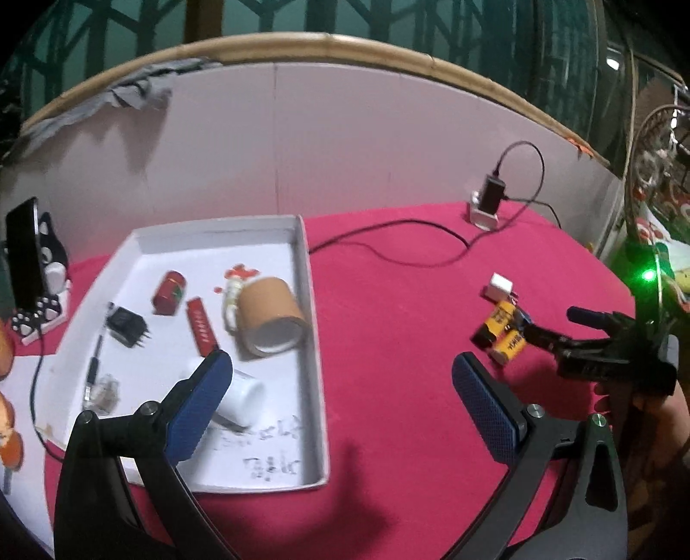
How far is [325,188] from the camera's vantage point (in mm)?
404

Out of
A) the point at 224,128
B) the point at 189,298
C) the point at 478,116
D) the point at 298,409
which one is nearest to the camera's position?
the point at 298,409

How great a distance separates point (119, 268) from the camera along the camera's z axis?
25.4cm

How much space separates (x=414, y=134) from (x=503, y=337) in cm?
35.2

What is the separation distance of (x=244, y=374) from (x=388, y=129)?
0.401 meters

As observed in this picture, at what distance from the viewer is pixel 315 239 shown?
37.2 centimetres

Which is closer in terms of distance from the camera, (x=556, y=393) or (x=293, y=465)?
(x=293, y=465)

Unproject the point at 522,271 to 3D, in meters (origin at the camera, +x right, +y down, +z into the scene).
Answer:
(0.284, -0.017, 0.349)

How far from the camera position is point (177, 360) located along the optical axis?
198mm

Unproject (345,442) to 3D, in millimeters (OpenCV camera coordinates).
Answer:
(3, 116, 169)

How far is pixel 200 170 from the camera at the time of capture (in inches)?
12.16

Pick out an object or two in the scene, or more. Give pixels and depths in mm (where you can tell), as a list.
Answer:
- cat stand [55,277]
- white wall panel [302,138]: 340 mm
- brown tape roll [270,317]: 188 mm
- red flat stick [202,326]: 215 mm
- pen [93,371]
- red can [169,292]: 227 mm

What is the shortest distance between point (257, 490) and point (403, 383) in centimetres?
14.6

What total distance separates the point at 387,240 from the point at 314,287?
146mm

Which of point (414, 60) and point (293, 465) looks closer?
point (293, 465)

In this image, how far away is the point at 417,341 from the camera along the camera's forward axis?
245 mm

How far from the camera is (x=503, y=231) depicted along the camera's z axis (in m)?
0.446

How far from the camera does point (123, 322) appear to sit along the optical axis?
0.194 meters
